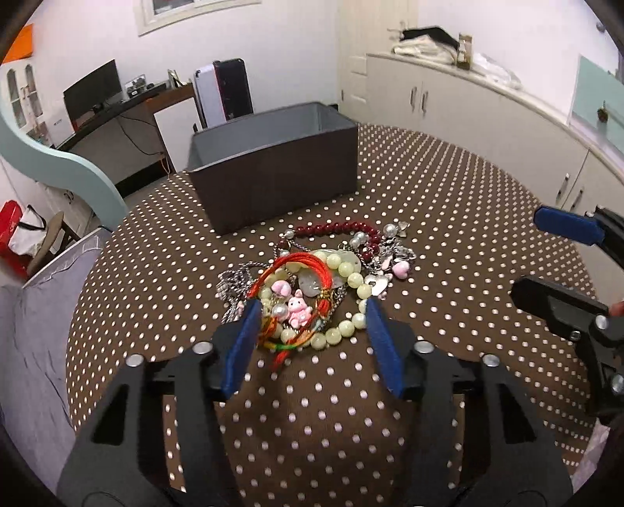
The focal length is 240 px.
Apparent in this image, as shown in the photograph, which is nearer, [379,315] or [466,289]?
[379,315]

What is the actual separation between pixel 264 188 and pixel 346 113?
239.9cm

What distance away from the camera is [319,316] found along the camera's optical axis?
0.13 meters

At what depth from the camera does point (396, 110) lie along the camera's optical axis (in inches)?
41.15

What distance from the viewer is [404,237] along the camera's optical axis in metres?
0.18

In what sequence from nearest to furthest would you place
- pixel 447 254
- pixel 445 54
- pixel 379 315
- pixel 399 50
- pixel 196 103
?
pixel 379 315, pixel 447 254, pixel 445 54, pixel 399 50, pixel 196 103

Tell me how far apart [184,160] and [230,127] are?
1396 millimetres

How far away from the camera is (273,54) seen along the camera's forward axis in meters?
1.60

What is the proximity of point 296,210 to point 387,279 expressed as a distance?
4.10 inches

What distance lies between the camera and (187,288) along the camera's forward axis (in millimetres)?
165

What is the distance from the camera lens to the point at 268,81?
1.76 metres

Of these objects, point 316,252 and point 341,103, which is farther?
point 341,103

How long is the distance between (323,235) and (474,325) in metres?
0.13

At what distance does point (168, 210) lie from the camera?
234mm

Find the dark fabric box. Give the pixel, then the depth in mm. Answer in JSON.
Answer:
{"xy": [272, 171], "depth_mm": 179}

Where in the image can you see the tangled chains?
(238, 284)

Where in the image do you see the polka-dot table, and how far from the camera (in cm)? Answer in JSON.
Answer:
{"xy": [448, 233], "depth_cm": 18.4}

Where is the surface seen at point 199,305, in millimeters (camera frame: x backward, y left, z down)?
(-155, 82, 45)

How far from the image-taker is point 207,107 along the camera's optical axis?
1.24m

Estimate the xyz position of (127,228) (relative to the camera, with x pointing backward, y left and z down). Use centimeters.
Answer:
(-22.1, 21.7, -1.6)
